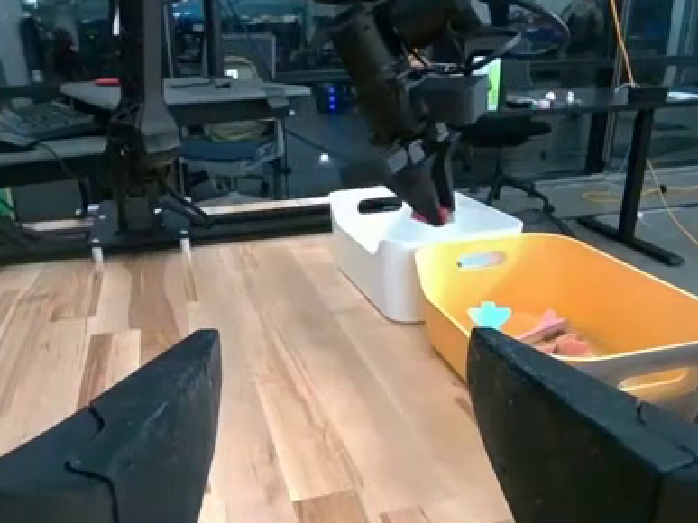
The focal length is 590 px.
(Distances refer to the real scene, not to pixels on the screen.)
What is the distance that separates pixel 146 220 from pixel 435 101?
0.400m

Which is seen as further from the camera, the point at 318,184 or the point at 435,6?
the point at 318,184

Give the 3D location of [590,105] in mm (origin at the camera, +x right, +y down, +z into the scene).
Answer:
(1034, -674, 2583)

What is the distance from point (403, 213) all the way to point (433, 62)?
0.667ft

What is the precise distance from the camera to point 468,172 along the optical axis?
389.2cm

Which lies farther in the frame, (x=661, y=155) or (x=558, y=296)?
(x=661, y=155)

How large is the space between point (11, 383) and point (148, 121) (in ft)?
1.111

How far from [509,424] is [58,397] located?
41.6 centimetres

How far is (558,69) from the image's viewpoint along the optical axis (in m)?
2.841

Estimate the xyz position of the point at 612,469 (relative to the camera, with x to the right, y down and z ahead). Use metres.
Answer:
(0.030, 0.024, 0.069)

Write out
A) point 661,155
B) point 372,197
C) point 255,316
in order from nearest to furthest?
point 255,316 → point 372,197 → point 661,155

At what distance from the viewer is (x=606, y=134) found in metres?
4.554

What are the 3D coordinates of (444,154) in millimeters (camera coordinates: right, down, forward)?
(90, -103, 563)

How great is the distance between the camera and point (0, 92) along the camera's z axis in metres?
3.246

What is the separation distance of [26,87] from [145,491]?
12.771 feet

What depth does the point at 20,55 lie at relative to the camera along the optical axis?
3.245 metres

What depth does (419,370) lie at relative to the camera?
46.3 cm

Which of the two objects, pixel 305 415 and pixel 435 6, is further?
pixel 435 6

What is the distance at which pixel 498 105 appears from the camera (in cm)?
250.0

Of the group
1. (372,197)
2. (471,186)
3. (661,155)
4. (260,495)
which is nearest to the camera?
(260,495)

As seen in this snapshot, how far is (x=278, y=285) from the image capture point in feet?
2.038

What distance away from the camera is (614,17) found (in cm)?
389.1

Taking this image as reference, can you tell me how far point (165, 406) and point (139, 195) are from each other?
680mm
